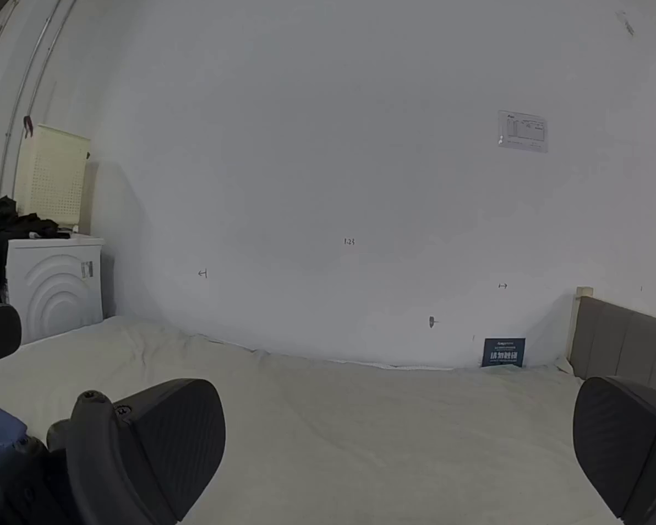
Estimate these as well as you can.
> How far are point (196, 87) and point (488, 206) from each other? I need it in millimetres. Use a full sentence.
A straight line from point (196, 87) to point (488, 206) would be 1460 mm long.
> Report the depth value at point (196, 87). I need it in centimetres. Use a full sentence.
Looking through the camera, point (196, 87) is about 131.6 cm away.
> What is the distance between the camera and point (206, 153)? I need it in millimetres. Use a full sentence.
Point (206, 153) sits 1317 mm from the camera.
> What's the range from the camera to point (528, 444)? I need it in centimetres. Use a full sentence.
Looking through the camera, point (528, 444) is about 56.1 cm away.
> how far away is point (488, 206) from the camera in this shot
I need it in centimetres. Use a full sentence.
The range from the camera to point (488, 206) is 107.1 cm.
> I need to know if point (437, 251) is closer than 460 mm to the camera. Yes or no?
no
